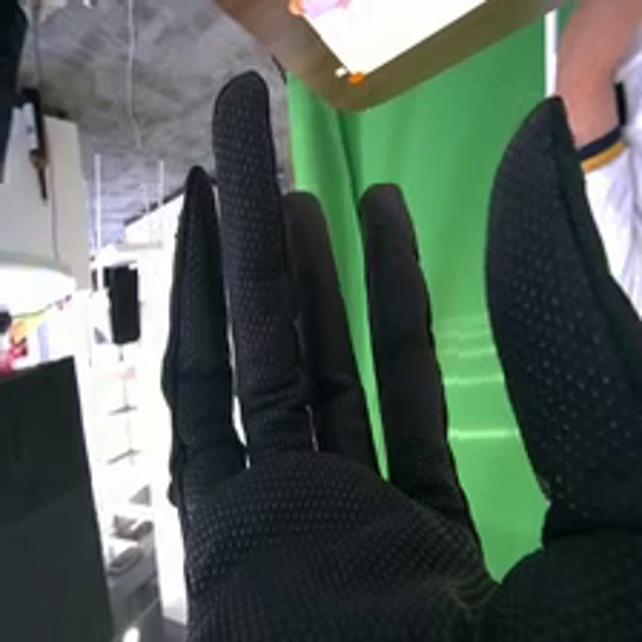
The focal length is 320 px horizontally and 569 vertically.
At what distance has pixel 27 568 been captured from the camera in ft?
1.861

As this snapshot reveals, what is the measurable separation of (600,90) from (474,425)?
65.3 cm

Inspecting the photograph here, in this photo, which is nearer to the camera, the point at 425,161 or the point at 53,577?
the point at 53,577

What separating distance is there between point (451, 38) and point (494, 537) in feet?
3.655

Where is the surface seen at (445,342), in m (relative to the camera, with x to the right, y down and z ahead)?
(0.386, 0.043, 1.028)

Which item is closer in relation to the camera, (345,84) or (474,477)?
(345,84)

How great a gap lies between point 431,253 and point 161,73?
1575 millimetres

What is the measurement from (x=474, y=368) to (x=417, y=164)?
1.324 feet

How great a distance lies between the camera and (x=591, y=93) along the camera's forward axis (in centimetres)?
54.2

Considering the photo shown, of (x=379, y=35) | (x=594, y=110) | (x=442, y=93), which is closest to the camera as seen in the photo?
(x=379, y=35)

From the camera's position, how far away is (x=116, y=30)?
147.6 centimetres

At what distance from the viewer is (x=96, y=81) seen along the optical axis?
1.719 meters

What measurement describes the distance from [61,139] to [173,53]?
944 mm

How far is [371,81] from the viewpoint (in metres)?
0.289

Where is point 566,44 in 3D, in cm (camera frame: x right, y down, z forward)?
(41.5, -26.5, 55.0)

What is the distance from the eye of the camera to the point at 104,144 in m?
2.218

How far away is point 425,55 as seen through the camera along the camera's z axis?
268mm

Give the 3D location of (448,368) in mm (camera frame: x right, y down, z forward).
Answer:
(399, 90, 1036)

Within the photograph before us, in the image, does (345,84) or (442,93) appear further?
(442,93)

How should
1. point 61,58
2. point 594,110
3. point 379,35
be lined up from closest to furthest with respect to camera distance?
1. point 379,35
2. point 594,110
3. point 61,58

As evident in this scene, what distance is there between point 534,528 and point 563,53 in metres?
0.859

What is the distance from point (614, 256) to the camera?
1.797 feet

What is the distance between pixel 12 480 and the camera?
1.853ft
